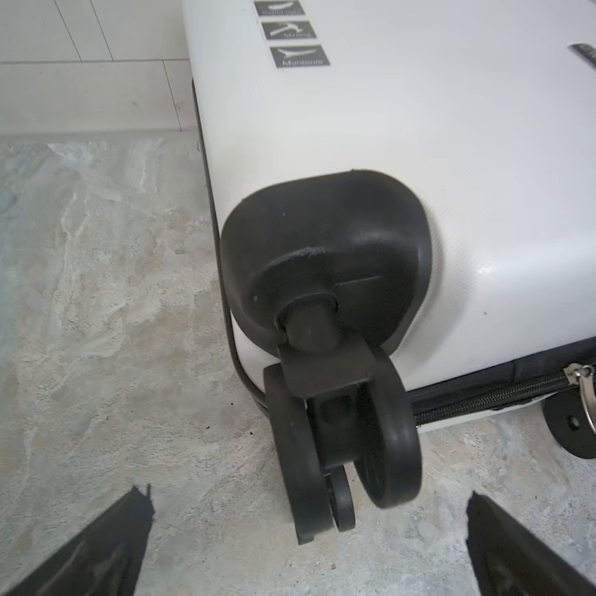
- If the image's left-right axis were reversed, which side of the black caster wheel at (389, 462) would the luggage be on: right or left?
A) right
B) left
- B)
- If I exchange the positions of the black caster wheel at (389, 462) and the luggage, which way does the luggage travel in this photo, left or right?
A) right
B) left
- B)
